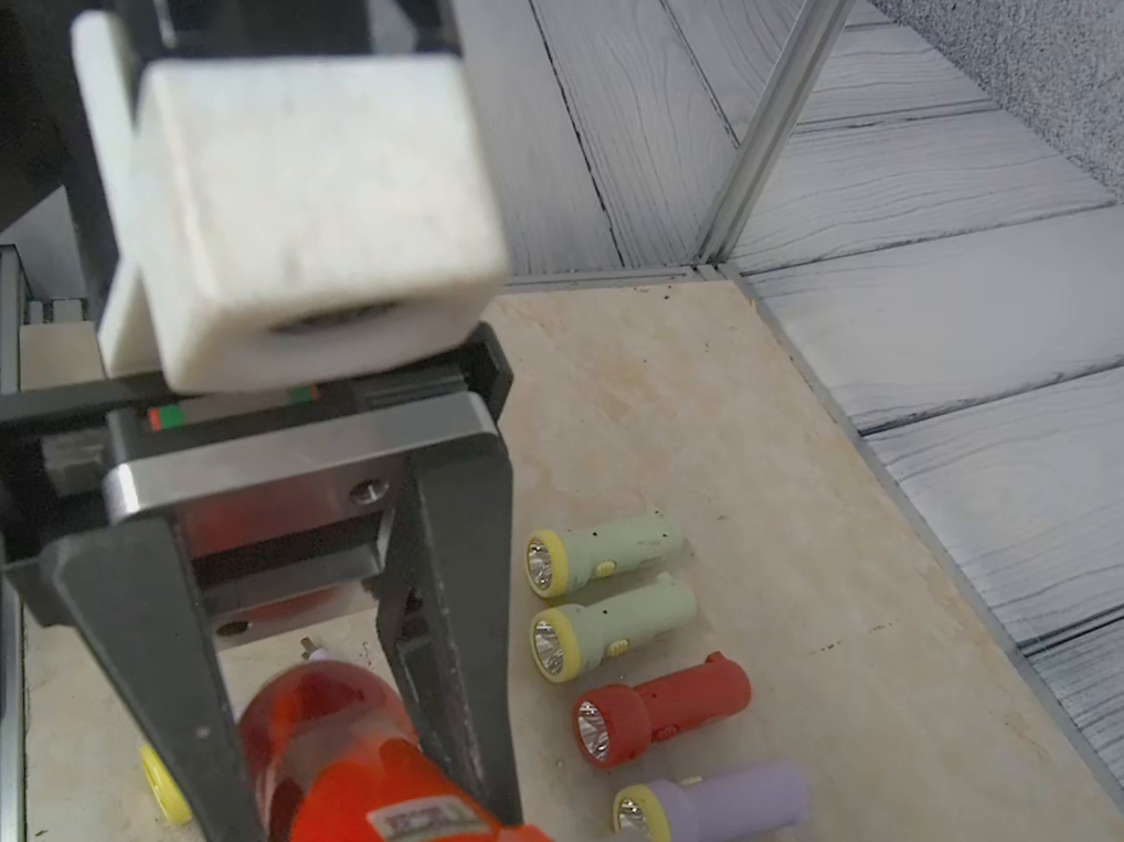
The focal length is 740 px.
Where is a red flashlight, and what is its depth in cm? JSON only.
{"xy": [622, 716], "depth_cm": 45.7}
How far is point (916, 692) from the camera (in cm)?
54.8
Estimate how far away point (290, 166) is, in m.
0.06
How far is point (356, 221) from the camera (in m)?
0.06
